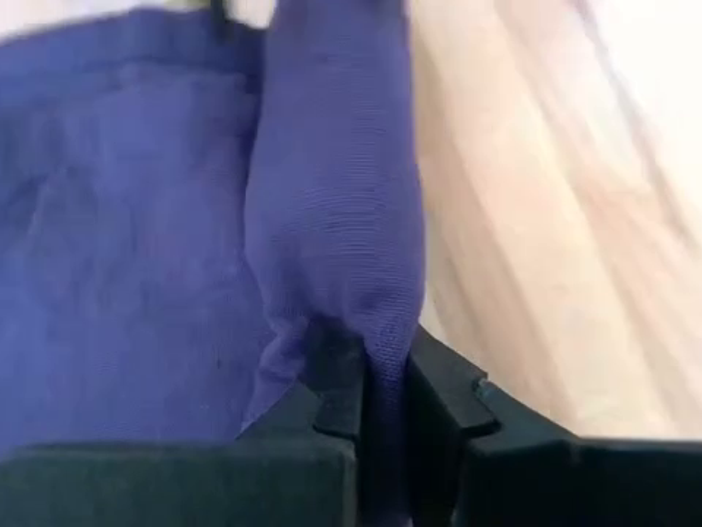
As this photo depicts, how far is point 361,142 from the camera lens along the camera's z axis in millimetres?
109

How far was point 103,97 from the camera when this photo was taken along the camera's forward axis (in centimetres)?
14.0

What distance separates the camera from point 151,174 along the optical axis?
134mm

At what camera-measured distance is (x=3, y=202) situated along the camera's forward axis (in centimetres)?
13.5

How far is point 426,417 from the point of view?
0.247ft

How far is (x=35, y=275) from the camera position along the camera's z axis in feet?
0.430

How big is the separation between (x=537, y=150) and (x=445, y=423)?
0.089m

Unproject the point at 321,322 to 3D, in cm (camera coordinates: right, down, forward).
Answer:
(-0.7, 1.3, 10.8)

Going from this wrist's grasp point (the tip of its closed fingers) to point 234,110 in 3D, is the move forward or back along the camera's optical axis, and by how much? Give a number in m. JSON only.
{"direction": "forward", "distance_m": 0.029}

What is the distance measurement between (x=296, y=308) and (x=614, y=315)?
0.079m

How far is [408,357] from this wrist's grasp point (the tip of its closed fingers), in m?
0.024

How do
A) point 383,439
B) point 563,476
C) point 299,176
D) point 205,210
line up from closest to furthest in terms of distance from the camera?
point 563,476 → point 383,439 → point 299,176 → point 205,210

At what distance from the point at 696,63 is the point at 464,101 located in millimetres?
68

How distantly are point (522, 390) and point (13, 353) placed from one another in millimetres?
137

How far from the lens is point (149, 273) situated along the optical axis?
13.0 cm

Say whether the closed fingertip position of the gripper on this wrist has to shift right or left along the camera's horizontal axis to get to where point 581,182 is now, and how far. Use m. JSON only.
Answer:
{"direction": "right", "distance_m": 0.055}

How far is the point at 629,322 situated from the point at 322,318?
0.251 feet

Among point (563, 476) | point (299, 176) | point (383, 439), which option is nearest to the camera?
point (563, 476)

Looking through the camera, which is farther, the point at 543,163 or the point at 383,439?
the point at 543,163

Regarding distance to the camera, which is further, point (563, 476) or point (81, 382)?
point (81, 382)

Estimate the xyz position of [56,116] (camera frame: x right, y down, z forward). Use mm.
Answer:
(-89, -45, 139)

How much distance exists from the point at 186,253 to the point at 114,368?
3.7 cm

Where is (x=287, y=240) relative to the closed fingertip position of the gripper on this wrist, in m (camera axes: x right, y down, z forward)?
(-0.021, -0.026, 0.005)

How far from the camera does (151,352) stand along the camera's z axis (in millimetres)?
128

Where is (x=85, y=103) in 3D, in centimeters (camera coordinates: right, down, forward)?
(-8.0, -4.9, 14.0)

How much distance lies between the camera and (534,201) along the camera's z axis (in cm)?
12.4
